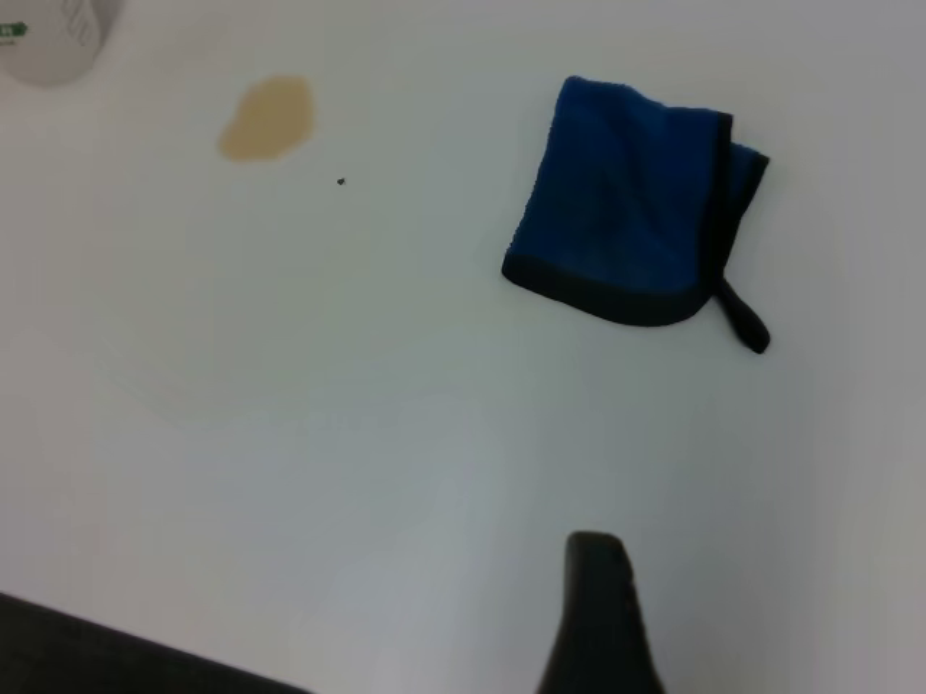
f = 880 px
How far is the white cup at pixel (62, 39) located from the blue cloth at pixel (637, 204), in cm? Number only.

31.0

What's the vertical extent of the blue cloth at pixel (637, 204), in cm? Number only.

1.8

